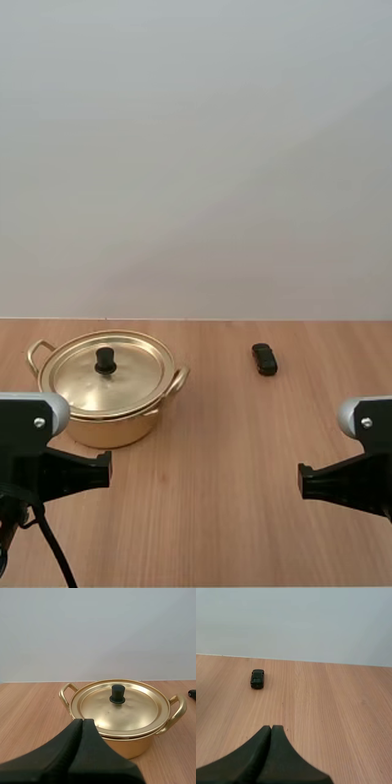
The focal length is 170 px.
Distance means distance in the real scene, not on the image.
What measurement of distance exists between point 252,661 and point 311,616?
19.1 cm

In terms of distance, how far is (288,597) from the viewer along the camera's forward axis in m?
0.393

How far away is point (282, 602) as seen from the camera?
1.309ft

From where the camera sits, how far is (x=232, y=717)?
0.970ft

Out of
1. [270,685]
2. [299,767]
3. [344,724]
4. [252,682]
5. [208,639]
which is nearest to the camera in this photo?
[299,767]

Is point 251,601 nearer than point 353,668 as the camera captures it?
Yes

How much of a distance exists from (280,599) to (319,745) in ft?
1.073

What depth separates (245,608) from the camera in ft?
1.331

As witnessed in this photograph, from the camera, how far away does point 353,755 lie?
25.3cm

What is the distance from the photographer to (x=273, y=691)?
0.364 m

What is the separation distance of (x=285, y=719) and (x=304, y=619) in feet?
0.831

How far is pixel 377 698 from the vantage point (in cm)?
37.2

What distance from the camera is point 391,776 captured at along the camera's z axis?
0.230 metres

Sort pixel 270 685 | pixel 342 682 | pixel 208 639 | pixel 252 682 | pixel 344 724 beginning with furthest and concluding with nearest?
pixel 208 639 > pixel 342 682 > pixel 270 685 > pixel 252 682 > pixel 344 724

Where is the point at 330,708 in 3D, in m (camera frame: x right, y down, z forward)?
(0.070, 0.043, 0.334)

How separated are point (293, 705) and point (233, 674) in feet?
0.561

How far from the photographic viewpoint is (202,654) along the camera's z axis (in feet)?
1.556

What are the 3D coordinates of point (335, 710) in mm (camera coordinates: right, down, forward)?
(78, 47, 330)

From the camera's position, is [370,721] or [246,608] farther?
[246,608]

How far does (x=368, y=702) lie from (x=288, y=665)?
8.61 inches

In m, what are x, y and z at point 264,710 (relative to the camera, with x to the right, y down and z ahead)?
(-0.054, 0.045, 0.315)

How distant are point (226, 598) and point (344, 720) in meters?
0.368

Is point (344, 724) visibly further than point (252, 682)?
No
